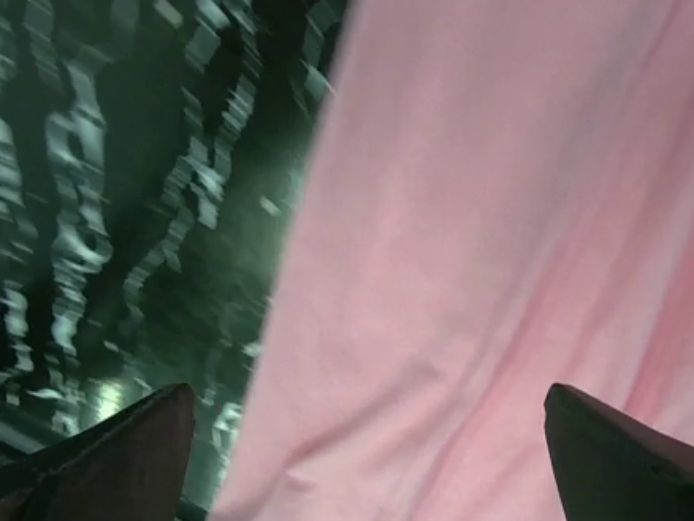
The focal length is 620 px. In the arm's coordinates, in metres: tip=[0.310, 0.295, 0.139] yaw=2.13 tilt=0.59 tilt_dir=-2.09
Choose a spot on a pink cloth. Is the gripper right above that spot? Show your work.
Pink cloth: at (591, 178)
Going straight down, the gripper lands at: (459, 266)
Offset right in the picture: about 0.049 m
Offset up in the picture: about 0.040 m
Picture right, in the arm's axes = (cos(yaw), sin(yaw)) = (cos(2.13), sin(2.13)) = (-0.531, 0.848)
Picture up, in the arm's axes = (-sin(yaw), cos(yaw)) = (-0.848, -0.531)
Move = offset right * picture right + offset up * picture up = 0.049 * (-0.531, 0.848) + 0.040 * (-0.848, -0.531) = (-0.060, 0.020) m
Target = tip + move = (0.310, 0.295) + (-0.060, 0.020) = (0.250, 0.315) m
Length of the move = sqrt((-0.060)^2 + 0.020^2) = 0.063 m
Lined up (within 0.02 m)? 0.063 >= 0.02, so no
